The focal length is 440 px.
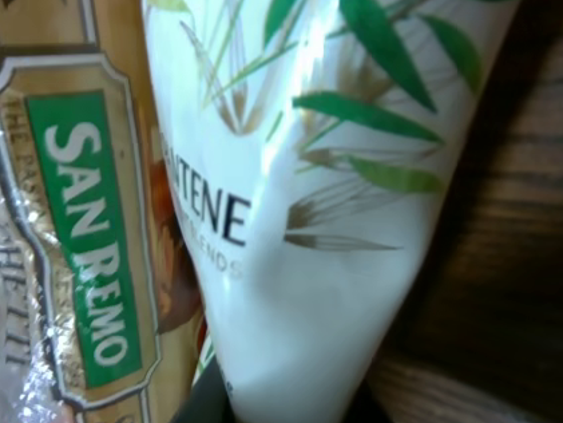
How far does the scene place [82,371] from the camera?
0.324ft

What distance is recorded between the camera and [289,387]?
0.218 feet

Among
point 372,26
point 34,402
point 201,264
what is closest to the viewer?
point 372,26

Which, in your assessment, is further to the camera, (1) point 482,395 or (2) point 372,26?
(1) point 482,395

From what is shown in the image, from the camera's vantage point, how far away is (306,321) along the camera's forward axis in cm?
6.4

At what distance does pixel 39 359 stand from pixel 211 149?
0.070 metres

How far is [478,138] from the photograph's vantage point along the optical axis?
71 millimetres

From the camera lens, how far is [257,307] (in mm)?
64

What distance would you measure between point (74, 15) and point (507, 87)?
0.070m

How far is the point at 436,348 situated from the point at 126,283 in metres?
0.067

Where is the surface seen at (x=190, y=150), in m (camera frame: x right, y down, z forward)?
(-0.013, -0.009, 0.064)

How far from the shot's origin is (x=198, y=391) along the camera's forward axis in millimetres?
72

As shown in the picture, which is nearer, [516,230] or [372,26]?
[372,26]

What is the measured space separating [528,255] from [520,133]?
20 mm

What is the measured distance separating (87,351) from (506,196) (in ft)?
0.299

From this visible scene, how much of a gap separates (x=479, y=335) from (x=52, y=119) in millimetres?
87

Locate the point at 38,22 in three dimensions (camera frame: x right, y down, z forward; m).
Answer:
(-0.039, -0.030, 0.068)

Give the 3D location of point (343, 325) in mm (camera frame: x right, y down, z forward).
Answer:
(9, 17, 64)

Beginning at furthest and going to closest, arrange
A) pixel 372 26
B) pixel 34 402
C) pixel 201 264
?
pixel 34 402 → pixel 201 264 → pixel 372 26

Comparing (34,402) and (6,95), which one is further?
(34,402)

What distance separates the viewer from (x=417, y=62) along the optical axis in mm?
51

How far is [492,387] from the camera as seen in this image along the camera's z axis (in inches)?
3.29

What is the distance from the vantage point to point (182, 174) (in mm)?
68
